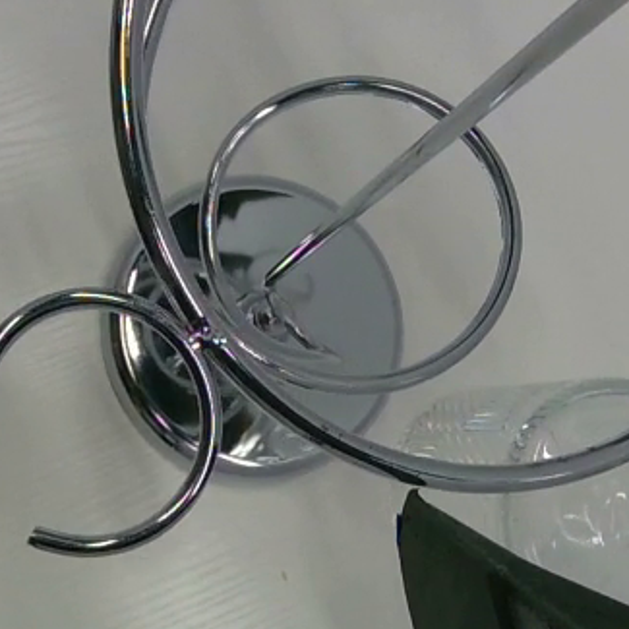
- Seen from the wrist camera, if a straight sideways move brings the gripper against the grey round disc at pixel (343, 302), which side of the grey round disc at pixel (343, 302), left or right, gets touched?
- left
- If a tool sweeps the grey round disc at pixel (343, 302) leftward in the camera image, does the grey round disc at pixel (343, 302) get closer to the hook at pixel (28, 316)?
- yes
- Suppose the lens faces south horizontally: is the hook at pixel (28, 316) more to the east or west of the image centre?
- east
